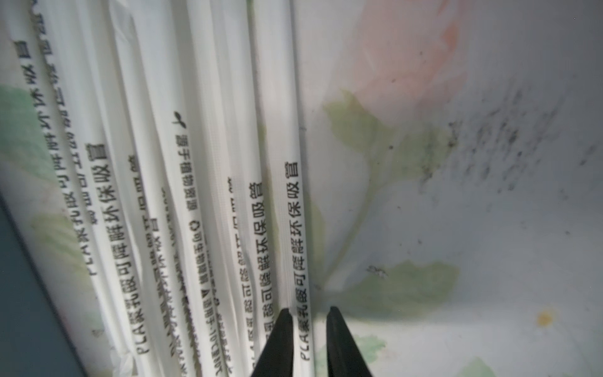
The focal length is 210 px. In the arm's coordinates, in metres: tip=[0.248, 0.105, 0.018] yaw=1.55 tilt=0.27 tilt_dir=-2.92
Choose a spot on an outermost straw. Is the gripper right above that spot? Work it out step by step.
Outermost straw: pixel (295, 202)
Where the gripper would land: (304, 305)
Error right in the image ≈ -0.004 m
Error up in the image ≈ 0.047 m
Image right, in the arm's axes = (cos(yaw), sin(yaw)) = (cos(1.55), sin(1.55)) = (0.021, 1.000)
Image up, in the arm's axes = (-sin(yaw), cos(yaw)) = (-1.000, 0.021)
Move = error right * image right + error up * image up = -0.004 * (0.021, 1.000) + 0.047 * (-1.000, 0.021) = (-0.047, -0.003) m
New position = tip + move = (0.248, 0.105) + (-0.047, -0.003) = (0.201, 0.102) m
Length of the move = sqrt((-0.047)^2 + (-0.003)^2) = 0.047 m
Lined up (within 0.02 m)? 0.047 >= 0.02, so no
